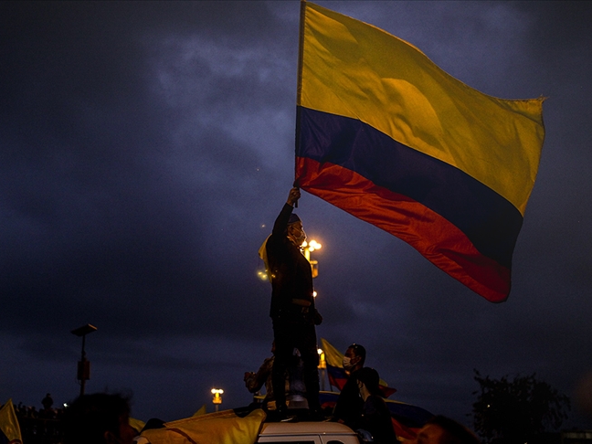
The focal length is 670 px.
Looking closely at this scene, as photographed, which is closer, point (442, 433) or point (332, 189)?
point (442, 433)

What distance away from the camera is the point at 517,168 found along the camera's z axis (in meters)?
8.48

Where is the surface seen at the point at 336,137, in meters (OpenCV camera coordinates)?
(0.47, -0.97, 7.63)

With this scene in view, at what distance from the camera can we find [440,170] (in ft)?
26.8

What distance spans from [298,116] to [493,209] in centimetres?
279

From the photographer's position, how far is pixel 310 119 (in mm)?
7509

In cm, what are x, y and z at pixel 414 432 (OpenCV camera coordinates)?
(168, 299, 950)

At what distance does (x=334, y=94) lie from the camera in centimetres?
774

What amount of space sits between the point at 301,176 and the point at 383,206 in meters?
1.17

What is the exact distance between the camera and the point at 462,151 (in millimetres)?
8295

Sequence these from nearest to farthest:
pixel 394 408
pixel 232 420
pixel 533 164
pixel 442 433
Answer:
pixel 442 433 → pixel 232 420 → pixel 533 164 → pixel 394 408

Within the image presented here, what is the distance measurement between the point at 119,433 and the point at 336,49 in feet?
19.6

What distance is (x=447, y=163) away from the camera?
822 centimetres

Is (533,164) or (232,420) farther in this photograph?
(533,164)

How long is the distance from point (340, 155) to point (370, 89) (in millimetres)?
1007

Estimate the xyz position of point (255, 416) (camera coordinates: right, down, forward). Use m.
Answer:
(-0.36, 1.71, 5.87)

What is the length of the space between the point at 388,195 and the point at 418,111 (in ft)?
3.97

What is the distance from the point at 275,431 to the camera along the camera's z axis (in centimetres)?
559

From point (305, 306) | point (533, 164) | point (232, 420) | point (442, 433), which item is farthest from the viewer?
point (533, 164)

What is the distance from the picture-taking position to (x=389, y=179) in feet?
25.9

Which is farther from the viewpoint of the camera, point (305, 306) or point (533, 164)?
point (533, 164)

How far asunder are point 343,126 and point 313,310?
7.03 ft

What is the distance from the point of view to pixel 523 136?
28.6 feet
